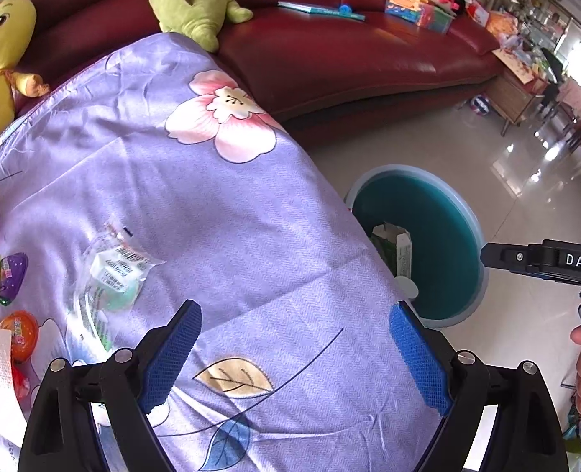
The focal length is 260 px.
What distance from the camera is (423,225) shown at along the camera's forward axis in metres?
0.399

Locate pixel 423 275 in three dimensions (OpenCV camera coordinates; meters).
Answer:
(0.244, 0.073, 0.422)

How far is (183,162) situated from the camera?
22.6 cm

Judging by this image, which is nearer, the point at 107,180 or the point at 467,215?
the point at 107,180

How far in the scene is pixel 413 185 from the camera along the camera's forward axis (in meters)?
0.357

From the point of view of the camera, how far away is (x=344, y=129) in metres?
0.734

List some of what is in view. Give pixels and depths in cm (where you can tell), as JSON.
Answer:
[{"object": "purple cloth", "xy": [200, 198], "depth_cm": 21.1}, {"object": "clear wrapper", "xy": [112, 273]}]

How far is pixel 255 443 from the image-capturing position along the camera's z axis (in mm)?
132

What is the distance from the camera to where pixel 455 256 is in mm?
355

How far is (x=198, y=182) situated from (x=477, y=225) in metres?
0.381

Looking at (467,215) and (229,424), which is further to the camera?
(467,215)

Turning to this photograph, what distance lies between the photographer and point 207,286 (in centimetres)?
17.8

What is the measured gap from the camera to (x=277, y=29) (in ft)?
1.758

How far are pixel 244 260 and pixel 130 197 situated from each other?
0.128 metres

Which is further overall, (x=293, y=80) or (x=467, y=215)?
(x=293, y=80)

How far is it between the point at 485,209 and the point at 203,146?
3.861ft

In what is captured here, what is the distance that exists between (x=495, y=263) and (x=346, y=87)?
0.561 meters

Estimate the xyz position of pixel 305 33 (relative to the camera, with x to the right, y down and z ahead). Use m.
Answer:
(0.039, -0.557, 0.547)
